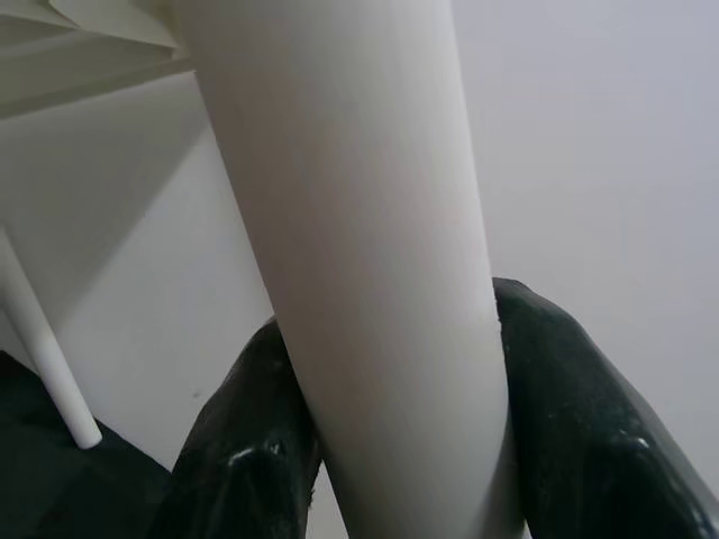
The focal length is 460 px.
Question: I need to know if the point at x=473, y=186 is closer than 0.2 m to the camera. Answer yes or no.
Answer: Yes

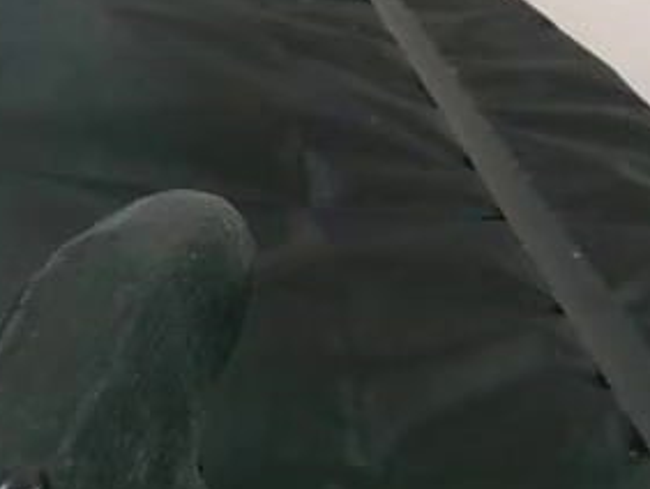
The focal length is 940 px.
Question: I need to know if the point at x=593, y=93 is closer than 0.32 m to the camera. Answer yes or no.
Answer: No

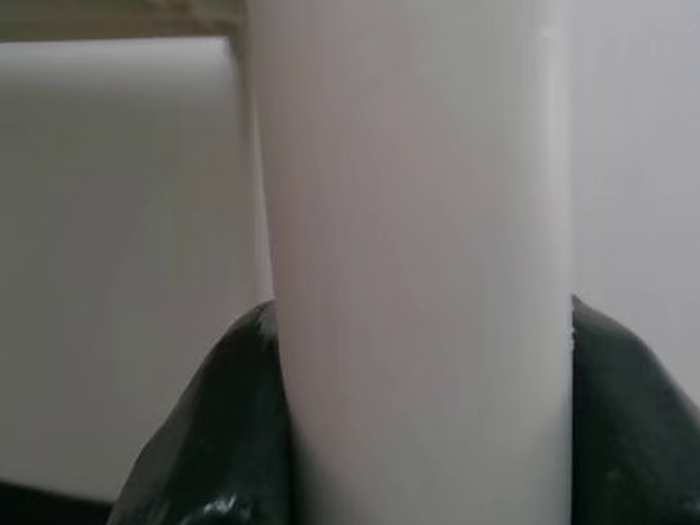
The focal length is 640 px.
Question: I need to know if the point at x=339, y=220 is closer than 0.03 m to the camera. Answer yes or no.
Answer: No

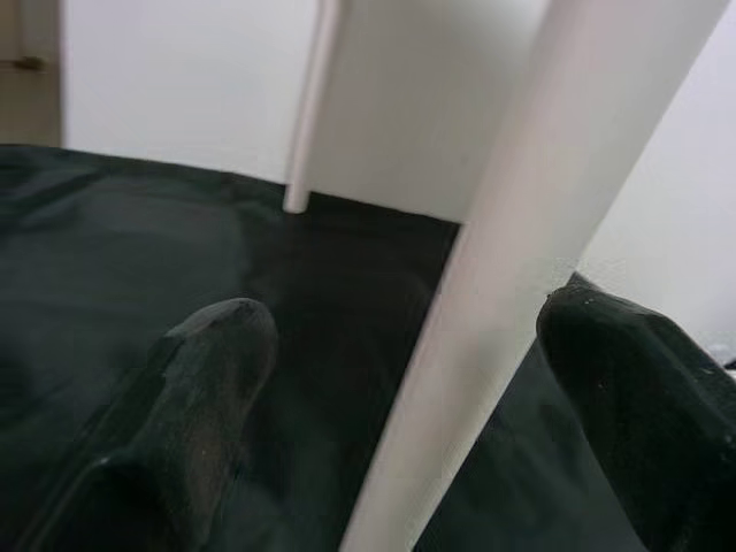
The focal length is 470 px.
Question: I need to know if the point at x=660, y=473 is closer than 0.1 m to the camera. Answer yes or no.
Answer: Yes

